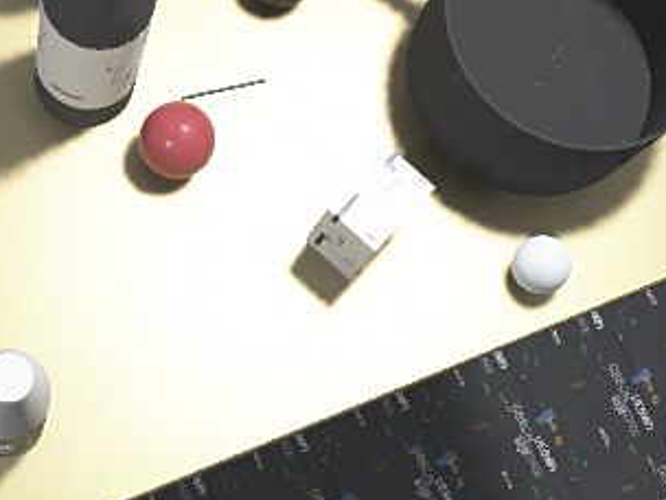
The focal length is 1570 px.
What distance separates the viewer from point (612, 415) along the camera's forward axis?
2208 millimetres

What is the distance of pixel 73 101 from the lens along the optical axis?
1.11m

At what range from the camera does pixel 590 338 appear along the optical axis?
223.1 cm

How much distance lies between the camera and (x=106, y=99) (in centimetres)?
111.5

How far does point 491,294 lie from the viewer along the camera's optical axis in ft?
3.93

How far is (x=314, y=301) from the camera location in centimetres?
116.6

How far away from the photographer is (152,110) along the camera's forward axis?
1138 millimetres

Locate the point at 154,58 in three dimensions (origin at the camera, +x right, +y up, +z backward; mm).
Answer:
(-135, 146, -1190)

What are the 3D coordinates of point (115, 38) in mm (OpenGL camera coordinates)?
(-140, 137, -1009)

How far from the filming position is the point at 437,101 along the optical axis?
1.18 metres

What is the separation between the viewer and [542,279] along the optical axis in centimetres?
117.0
